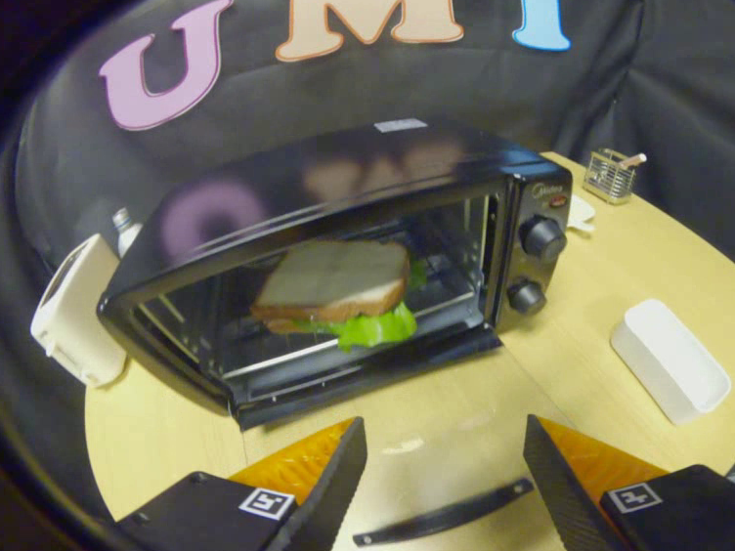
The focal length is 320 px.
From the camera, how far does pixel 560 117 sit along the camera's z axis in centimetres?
61.9

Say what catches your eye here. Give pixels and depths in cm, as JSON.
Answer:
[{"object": "door", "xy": [442, 514], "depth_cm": 17.1}, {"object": "toaster oven", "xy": [325, 254], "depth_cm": 28.8}, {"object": "white tray", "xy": [670, 359], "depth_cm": 18.6}]

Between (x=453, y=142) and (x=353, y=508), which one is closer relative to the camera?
(x=353, y=508)

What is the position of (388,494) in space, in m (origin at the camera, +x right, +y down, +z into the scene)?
(0.003, 0.195, 0.195)

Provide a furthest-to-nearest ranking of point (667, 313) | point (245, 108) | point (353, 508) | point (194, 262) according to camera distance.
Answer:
point (245, 108), point (667, 313), point (353, 508), point (194, 262)

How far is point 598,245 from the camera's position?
15.69 inches

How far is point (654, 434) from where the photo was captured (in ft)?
0.527

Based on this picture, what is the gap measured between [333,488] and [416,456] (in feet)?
0.542

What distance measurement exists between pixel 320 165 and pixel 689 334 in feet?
1.261

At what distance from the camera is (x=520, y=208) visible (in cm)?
19.2

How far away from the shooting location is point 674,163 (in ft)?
1.823

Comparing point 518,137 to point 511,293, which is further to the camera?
point 518,137

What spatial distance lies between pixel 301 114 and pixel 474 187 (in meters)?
0.501

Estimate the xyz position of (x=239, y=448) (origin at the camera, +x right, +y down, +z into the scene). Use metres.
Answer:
(-0.139, 0.185, 0.254)

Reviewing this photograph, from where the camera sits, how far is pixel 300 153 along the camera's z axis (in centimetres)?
27.1

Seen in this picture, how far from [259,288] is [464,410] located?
0.702 ft

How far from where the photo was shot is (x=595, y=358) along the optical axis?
0.822 feet

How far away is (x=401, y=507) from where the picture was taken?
0.184 meters
